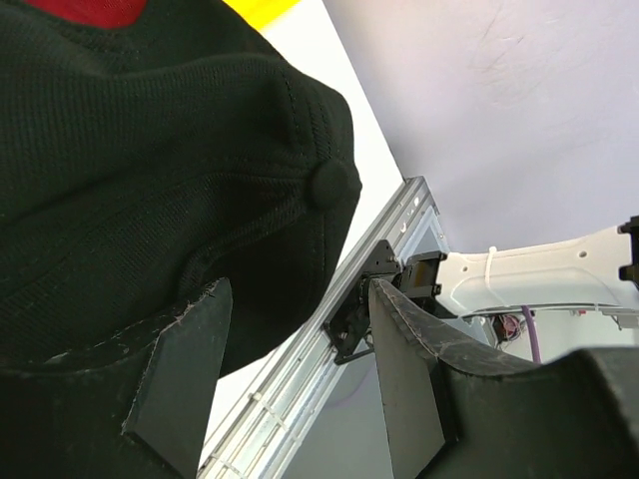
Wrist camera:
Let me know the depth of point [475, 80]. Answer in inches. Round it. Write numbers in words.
twenty-four inches
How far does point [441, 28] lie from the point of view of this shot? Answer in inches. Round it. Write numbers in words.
twenty-three inches
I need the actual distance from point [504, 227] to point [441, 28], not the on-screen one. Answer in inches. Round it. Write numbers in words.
fifteen inches
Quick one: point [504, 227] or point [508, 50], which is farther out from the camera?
point [504, 227]
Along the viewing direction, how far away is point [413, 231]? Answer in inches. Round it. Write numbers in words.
twenty-nine inches
